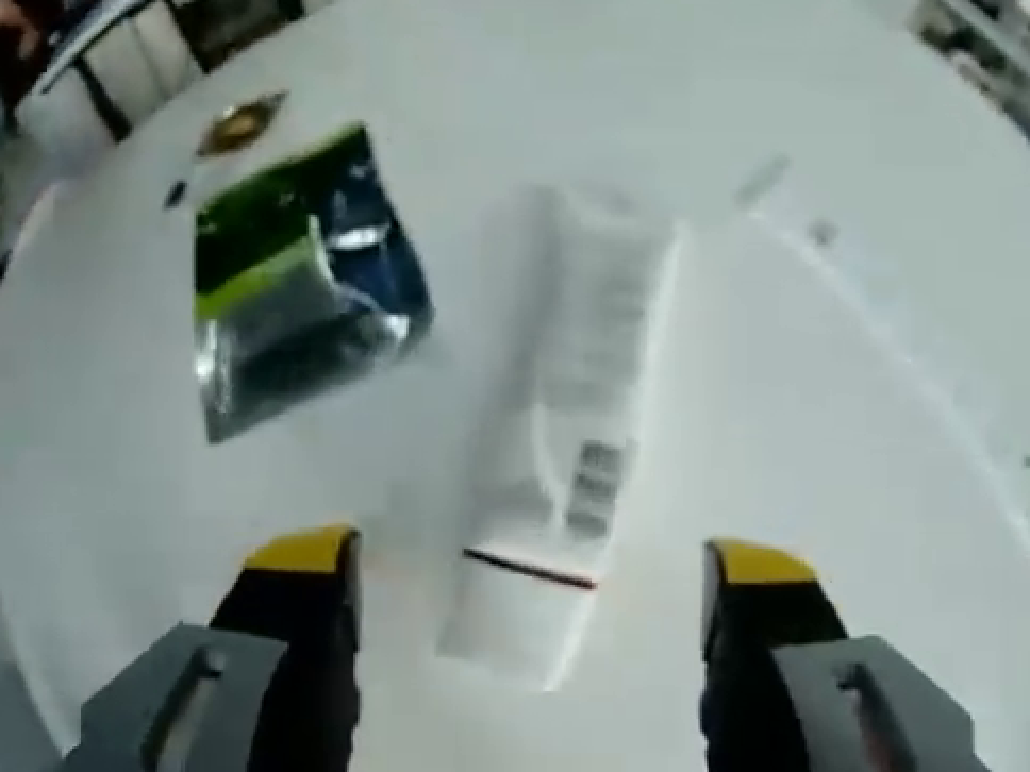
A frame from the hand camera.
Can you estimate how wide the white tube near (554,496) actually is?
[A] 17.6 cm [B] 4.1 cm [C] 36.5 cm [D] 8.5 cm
B
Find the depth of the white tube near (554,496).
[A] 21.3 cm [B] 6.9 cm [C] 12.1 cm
C
